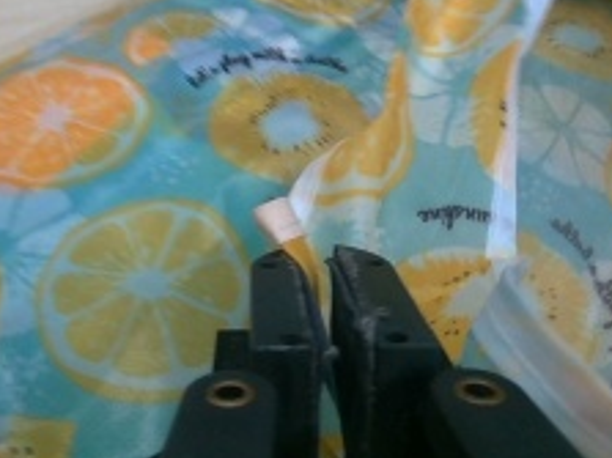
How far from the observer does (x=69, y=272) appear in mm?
135

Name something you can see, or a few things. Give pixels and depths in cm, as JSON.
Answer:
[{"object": "bag", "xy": [100, 201], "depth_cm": 15.1}]

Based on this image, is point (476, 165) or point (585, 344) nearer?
point (476, 165)

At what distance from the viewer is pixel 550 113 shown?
0.189 metres

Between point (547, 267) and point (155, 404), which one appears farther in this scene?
point (547, 267)

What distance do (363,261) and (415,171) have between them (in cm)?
3.8

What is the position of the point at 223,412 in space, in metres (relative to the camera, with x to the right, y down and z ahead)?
(-0.009, 0.021, 0.067)

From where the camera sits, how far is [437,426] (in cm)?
6.9

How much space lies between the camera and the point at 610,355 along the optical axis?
0.504ft

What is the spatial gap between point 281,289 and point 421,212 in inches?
1.73

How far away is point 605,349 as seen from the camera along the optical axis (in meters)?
0.154

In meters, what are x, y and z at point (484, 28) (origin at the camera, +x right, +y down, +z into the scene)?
(0.046, -0.052, 0.160)

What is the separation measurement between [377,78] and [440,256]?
9.7cm

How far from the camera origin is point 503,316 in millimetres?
126

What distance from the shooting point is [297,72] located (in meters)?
0.189

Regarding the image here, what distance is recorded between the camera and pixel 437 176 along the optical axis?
5.17 inches

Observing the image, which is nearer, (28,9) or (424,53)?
(424,53)

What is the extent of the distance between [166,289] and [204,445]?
0.080 meters
